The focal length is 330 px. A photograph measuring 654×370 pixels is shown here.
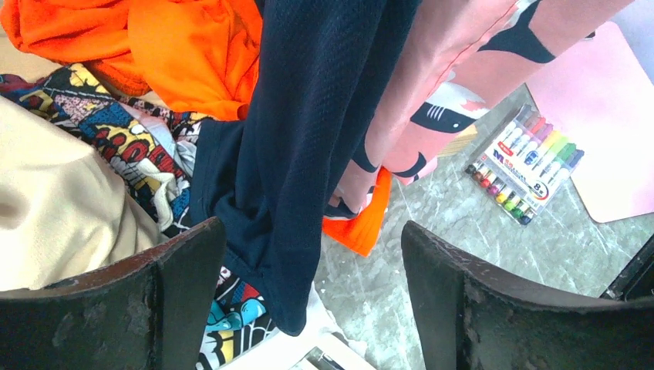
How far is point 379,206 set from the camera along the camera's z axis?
1.168ft

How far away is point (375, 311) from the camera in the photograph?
333 millimetres

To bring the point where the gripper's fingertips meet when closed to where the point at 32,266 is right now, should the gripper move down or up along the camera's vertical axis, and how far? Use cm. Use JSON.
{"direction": "down", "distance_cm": 2.6}

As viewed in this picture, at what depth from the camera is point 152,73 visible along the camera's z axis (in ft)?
1.034

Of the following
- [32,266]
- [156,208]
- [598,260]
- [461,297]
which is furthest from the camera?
[598,260]

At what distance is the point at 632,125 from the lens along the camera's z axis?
469mm

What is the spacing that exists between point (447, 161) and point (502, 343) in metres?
0.365

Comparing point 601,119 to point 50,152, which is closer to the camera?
point 50,152

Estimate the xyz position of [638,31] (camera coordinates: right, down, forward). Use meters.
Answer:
(0.499, -0.249, 0.528)

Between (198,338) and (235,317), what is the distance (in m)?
0.186

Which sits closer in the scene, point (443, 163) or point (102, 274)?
point (102, 274)

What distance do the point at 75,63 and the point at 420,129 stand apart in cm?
32.5

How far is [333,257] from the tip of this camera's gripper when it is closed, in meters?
0.205

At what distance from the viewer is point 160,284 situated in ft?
0.301

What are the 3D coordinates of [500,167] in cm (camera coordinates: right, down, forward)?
(21.0, -2.4, 39.8)

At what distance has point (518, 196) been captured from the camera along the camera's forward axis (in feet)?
1.283

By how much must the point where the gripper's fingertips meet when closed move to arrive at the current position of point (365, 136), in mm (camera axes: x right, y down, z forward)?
(27, -44, 30)

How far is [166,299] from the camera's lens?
9.6cm

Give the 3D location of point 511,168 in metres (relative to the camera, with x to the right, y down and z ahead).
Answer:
(0.224, -0.023, 0.400)

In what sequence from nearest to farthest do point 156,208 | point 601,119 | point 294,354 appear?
point 156,208 < point 294,354 < point 601,119

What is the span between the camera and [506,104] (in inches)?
17.86

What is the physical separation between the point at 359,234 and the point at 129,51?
11.41 inches

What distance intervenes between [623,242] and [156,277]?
51.7 centimetres

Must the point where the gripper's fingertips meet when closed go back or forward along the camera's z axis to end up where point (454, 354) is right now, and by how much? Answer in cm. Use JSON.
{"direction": "back", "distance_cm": 6.1}

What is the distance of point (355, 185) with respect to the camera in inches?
8.59

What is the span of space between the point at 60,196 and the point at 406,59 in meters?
0.211
